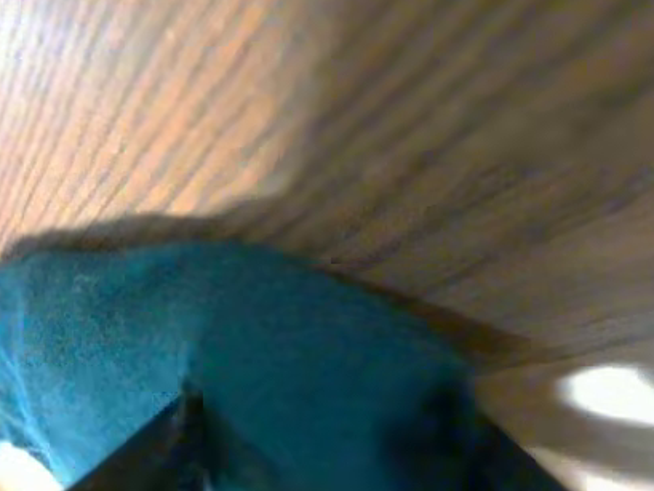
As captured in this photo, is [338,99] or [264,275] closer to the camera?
[338,99]

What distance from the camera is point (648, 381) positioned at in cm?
6.9

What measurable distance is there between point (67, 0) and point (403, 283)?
0.276 feet

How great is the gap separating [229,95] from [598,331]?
0.221 ft

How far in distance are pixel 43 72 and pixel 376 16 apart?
8.6 centimetres

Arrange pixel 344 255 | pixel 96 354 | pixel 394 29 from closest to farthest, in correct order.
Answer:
1. pixel 394 29
2. pixel 344 255
3. pixel 96 354

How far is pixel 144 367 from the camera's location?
0.349 feet

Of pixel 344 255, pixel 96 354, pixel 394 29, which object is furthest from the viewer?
pixel 96 354

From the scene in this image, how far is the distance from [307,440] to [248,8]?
65mm

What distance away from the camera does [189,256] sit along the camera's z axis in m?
0.110

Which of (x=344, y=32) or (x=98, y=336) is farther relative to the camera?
(x=98, y=336)

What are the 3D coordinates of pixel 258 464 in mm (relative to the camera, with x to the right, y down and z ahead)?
(-11, 34, 81)

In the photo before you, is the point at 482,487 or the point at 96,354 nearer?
the point at 482,487

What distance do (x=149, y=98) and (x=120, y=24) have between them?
0.045 ft

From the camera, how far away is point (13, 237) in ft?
0.569

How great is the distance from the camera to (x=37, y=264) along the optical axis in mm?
157

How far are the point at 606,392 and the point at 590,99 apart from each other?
42mm

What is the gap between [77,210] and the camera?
13.8 cm

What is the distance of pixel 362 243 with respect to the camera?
0.086 m

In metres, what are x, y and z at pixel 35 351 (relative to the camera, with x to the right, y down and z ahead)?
(-0.079, 0.028, 0.139)

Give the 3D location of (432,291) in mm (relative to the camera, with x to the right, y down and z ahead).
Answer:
(17, 7, 83)

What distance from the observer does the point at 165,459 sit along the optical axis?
0.069 metres

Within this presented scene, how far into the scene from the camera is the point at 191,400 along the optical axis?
0.283ft
